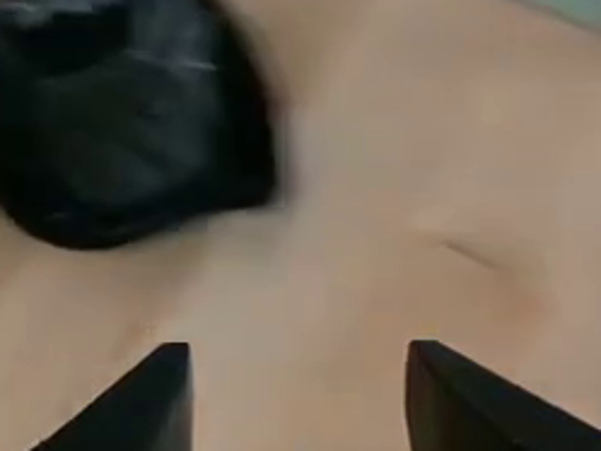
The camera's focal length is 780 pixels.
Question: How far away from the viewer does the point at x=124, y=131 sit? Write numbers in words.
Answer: Twenty-one centimetres

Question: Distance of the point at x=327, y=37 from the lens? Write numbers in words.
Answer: Twenty-five centimetres

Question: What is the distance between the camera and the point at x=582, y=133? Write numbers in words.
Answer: Twenty-four centimetres

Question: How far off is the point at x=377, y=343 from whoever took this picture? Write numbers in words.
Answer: Twenty-two centimetres

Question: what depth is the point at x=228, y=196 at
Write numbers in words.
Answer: Twenty-one centimetres

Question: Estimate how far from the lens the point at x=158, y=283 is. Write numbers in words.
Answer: Twenty-two centimetres

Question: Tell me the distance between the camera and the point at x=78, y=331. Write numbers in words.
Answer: Twenty-one centimetres

